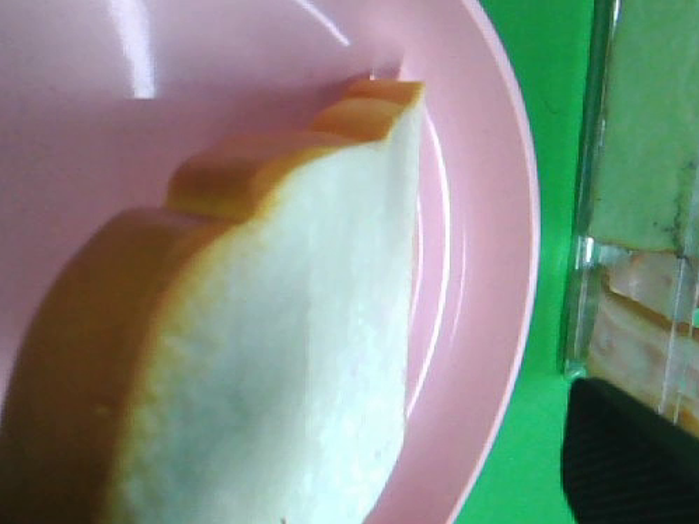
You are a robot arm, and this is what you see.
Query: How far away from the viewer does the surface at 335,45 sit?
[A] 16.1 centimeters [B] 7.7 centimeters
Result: [A] 16.1 centimeters
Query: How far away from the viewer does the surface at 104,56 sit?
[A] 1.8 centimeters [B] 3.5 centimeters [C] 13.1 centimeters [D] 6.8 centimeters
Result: [C] 13.1 centimeters
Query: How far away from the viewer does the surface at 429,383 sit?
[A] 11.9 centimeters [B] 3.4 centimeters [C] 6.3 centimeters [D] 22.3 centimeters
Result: [D] 22.3 centimeters
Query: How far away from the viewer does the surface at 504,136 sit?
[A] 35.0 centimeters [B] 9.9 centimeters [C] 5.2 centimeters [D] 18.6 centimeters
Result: [D] 18.6 centimeters
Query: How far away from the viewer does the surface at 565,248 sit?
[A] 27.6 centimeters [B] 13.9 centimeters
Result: [A] 27.6 centimeters
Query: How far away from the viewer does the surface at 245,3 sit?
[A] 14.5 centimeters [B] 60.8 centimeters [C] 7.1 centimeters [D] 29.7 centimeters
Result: [A] 14.5 centimeters
